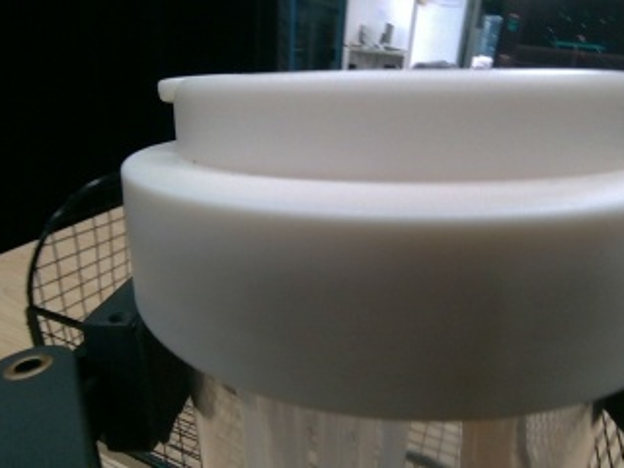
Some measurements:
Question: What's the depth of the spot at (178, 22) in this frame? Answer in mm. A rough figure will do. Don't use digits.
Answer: One thousand four hundred four millimetres

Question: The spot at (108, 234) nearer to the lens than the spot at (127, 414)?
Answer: Nope

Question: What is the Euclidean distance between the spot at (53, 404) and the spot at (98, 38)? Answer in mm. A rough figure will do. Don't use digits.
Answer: One thousand four hundred ninety-five millimetres

